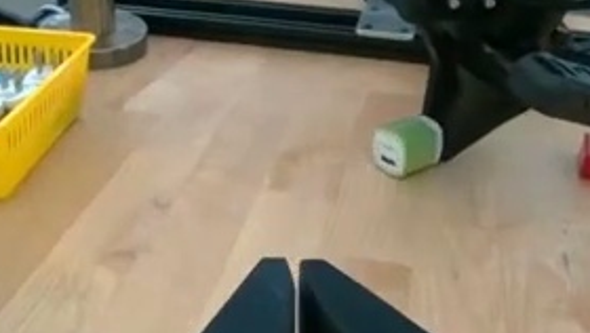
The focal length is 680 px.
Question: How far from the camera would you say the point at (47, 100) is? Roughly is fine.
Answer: 42cm.

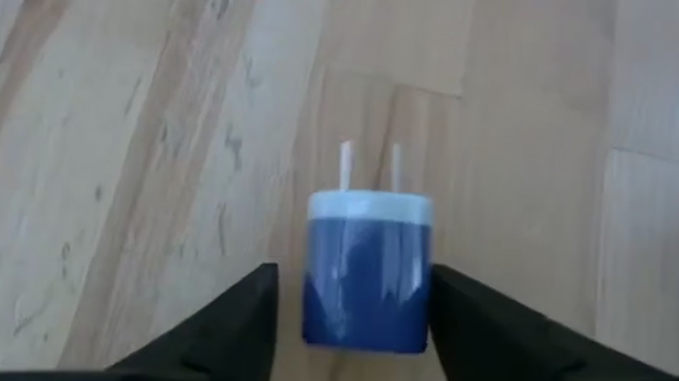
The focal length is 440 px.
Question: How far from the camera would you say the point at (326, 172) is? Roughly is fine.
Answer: 13cm.

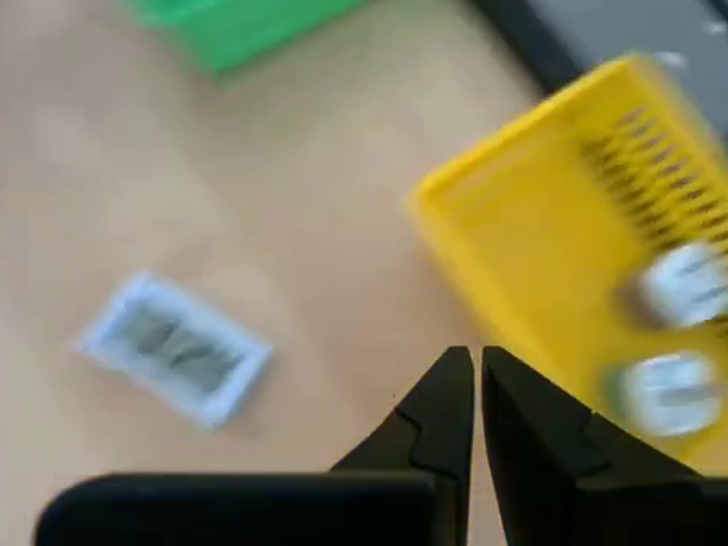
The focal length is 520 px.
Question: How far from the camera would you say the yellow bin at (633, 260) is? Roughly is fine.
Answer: 23cm.

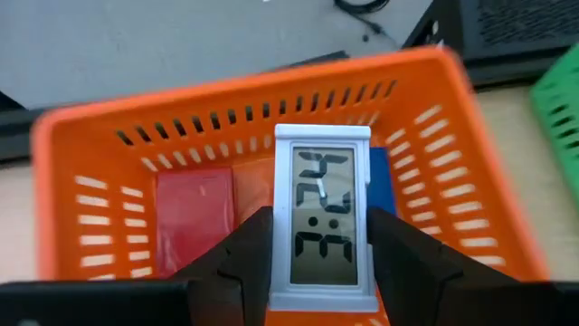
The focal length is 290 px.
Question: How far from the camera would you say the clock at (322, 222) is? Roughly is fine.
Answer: 10cm.

